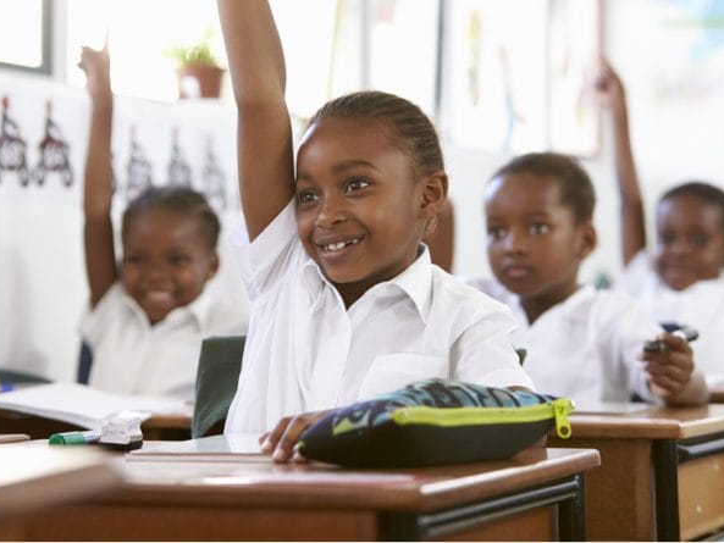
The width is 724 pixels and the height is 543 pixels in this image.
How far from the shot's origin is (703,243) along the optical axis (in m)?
4.57

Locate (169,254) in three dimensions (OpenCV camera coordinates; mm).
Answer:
(-505, -45, 3587)

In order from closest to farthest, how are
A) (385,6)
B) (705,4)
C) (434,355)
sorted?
(434,355)
(385,6)
(705,4)

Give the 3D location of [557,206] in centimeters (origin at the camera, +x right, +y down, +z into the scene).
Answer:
(47, -16, 331)

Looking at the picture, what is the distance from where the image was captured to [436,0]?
19.0 ft

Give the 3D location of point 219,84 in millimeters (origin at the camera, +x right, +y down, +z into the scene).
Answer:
(-454, -594, 4364)

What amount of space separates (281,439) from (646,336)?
1.69 metres

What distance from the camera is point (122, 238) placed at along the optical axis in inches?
142

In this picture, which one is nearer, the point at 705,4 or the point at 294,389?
the point at 294,389

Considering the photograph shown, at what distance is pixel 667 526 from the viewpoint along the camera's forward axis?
2.24 metres

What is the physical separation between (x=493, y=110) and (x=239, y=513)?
501 cm

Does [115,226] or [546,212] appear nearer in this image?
[546,212]

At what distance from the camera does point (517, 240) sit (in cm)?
326

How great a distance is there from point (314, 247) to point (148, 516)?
756 millimetres

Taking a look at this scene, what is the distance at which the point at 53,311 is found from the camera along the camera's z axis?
3788 mm

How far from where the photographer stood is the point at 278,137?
2.10 m

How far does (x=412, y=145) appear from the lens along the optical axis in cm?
210

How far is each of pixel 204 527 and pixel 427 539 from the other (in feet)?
0.70

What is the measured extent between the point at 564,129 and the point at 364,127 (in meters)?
4.82

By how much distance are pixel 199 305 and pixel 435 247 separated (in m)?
0.85

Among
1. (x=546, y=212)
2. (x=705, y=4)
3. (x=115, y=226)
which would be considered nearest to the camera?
(x=546, y=212)

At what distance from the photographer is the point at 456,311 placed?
6.50ft

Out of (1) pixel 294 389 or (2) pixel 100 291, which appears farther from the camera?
(2) pixel 100 291
